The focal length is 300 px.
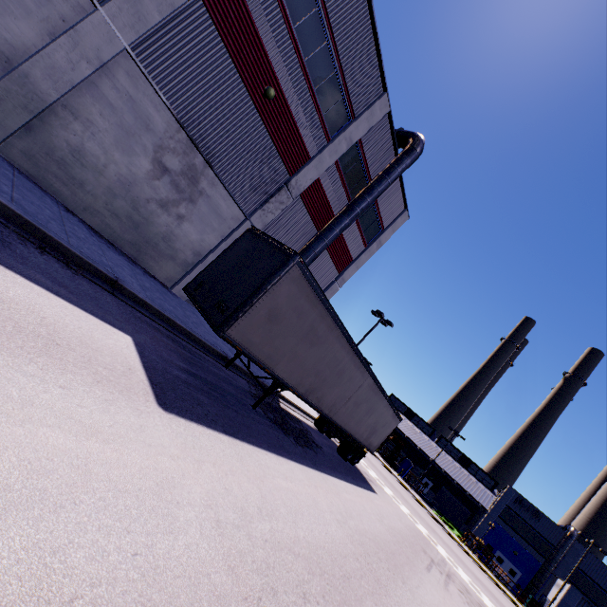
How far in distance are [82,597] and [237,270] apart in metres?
6.95

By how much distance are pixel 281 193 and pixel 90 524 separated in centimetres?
1439

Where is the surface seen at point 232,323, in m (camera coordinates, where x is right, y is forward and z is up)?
(-1.74, 7.47, -0.50)

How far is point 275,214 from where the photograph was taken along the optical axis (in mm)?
15344

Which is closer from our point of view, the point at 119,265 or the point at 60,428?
the point at 60,428

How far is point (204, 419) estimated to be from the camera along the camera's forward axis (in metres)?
6.08

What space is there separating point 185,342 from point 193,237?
585 centimetres

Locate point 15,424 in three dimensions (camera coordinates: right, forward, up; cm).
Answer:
(-258, 272, -108)

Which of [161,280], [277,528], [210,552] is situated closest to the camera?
[210,552]

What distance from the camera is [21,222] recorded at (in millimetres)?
6312

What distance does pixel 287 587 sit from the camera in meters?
3.94

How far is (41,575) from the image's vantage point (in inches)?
78.9

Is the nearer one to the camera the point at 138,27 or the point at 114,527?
the point at 114,527

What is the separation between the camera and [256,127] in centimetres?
1292

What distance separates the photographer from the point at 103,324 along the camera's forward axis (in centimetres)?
588

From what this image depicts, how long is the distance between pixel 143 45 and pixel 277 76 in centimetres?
503

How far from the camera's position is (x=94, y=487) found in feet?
9.36

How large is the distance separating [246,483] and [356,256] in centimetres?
1784

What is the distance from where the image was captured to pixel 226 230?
47.1 ft

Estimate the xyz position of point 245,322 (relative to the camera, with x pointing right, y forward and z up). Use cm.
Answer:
(-148, 769, -49)

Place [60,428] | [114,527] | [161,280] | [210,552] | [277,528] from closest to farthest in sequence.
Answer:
[114,527] → [60,428] → [210,552] → [277,528] → [161,280]

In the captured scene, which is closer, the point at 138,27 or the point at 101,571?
the point at 101,571

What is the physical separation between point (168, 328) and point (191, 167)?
6876mm
